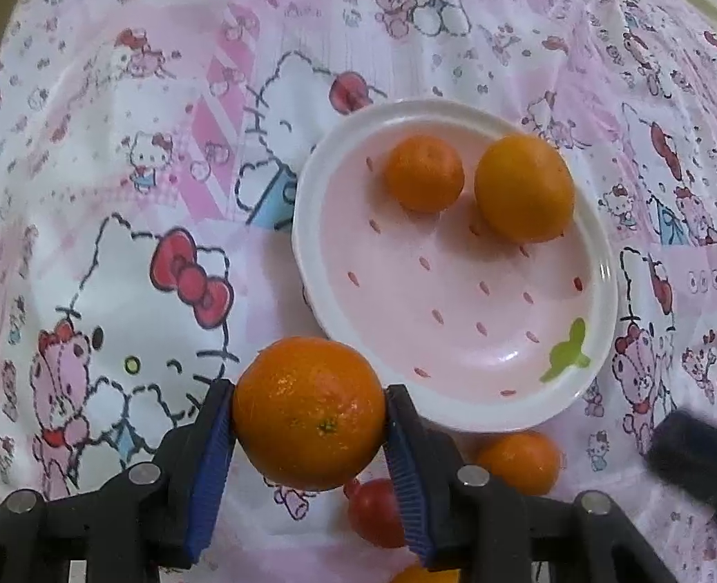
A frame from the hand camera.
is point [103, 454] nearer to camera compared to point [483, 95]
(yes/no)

yes

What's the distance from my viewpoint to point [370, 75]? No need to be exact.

264 mm

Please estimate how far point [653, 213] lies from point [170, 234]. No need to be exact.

354 mm

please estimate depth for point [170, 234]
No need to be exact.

181 mm

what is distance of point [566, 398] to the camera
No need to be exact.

199 mm

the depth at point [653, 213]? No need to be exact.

289 mm

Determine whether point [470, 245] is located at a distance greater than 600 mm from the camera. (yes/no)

no

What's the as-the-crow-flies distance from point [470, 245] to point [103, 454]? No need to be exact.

220 mm

